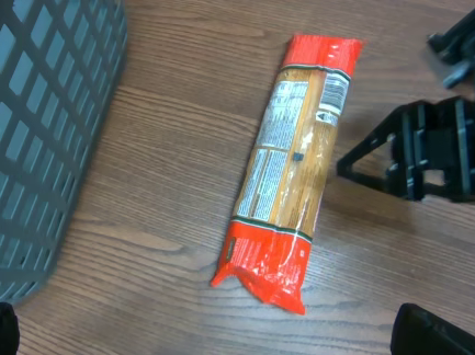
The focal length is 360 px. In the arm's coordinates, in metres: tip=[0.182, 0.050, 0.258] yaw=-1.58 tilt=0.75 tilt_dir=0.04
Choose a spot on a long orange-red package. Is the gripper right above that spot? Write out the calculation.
Long orange-red package: pixel (264, 256)
Where the gripper would land: (208, 311)
Offset right in the picture ~ 0.051 m
Offset up in the picture ~ 0.048 m
Picture right, in the arm's axes = (cos(yaw), sin(yaw)) = (cos(-1.58), sin(-1.58)) = (-0.009, -1.000)
Picture up, in the arm's axes = (-sin(yaw), cos(yaw)) = (1.000, -0.009)
Move = offset right * picture right + offset up * picture up = 0.051 * (-0.009, -1.000) + 0.048 * (1.000, -0.009) = (0.048, -0.051) m
New position = tip + move = (0.182, 0.050) + (0.048, -0.051) = (0.230, -0.001) m
Distance to move = sqrt(0.048**2 + (-0.051)**2) = 0.070 m
Lined up (within 0.02 m)? 0.070 >= 0.02, so no
